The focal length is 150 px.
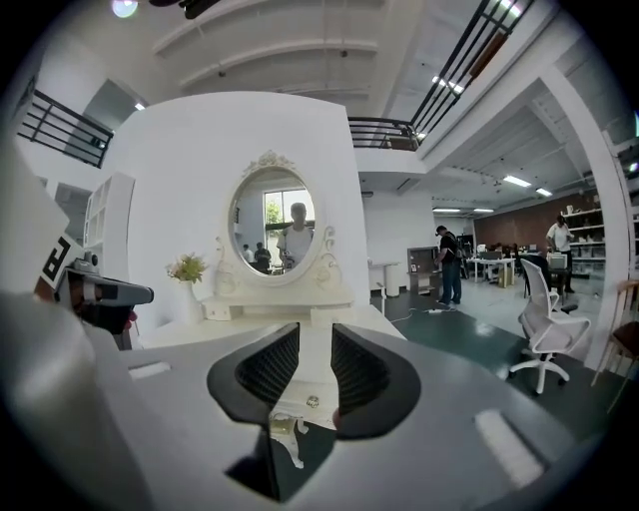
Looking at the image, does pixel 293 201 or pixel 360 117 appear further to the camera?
pixel 360 117

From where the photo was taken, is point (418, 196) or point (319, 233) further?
point (418, 196)

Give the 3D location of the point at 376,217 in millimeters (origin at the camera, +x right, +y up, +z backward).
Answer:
(1401, 795, -3357)

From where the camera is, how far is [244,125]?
744 millimetres

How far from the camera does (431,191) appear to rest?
3.191m

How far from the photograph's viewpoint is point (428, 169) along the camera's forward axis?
207.4cm

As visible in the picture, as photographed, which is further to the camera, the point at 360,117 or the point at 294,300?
the point at 360,117

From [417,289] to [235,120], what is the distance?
4.172 m

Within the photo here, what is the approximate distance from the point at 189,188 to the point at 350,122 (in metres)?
3.111

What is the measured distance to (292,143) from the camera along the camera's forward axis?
740 mm

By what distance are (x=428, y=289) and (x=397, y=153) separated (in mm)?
3008

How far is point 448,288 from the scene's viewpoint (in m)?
2.385

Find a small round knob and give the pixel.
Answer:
(312, 401)

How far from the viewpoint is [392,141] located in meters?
2.333

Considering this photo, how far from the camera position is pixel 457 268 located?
92.51 inches

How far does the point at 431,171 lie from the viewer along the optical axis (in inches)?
81.53

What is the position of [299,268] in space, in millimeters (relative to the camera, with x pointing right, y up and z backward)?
(-85, -85, -703)

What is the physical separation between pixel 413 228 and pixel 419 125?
2.267 metres
